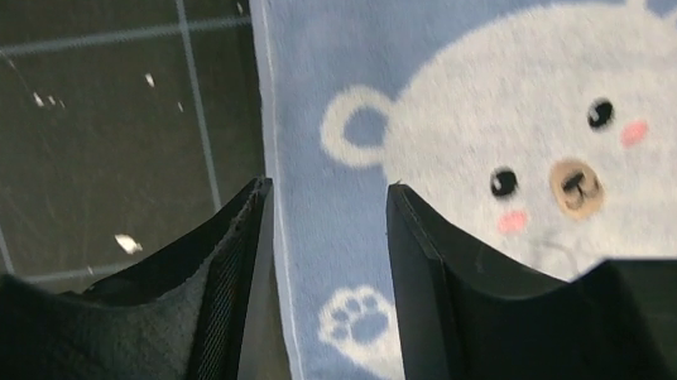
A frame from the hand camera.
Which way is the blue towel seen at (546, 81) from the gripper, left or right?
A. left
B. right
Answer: B
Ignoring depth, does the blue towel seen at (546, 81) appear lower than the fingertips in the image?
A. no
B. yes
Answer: A
